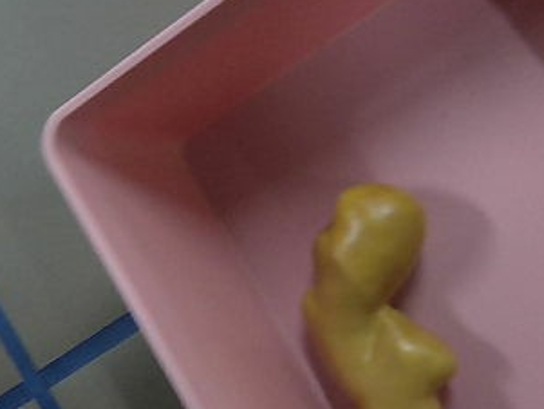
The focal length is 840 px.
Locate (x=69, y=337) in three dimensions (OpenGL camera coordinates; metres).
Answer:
(-0.095, -0.063, -0.392)

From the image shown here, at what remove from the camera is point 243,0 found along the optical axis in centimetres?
26.7

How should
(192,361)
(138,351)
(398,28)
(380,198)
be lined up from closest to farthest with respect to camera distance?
(192,361), (380,198), (398,28), (138,351)

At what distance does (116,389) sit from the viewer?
388 millimetres

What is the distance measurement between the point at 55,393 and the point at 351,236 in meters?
0.172

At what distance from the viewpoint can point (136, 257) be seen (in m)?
0.284

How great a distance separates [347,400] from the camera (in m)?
0.355

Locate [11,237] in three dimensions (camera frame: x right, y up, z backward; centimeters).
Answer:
(-12.5, -1.6, -39.7)

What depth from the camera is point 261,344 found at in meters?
0.337

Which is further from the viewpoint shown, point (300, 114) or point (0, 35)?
point (0, 35)

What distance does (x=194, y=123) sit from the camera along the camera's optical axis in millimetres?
353

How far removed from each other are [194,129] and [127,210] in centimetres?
7.4

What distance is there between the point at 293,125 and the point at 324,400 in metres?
0.117

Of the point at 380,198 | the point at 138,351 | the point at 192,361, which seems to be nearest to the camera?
the point at 192,361

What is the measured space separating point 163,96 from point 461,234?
0.131 meters

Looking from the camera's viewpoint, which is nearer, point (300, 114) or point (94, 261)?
point (300, 114)

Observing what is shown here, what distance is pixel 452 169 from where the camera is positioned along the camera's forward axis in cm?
34.2

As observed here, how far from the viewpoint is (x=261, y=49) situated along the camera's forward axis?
1.040 feet

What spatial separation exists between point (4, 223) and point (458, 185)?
0.211 metres

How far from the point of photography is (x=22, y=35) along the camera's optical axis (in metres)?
0.389

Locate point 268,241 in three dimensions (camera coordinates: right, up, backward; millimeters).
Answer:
(-2, -16, -360)

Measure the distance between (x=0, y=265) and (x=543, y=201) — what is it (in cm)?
24.7

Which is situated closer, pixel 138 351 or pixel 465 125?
pixel 465 125
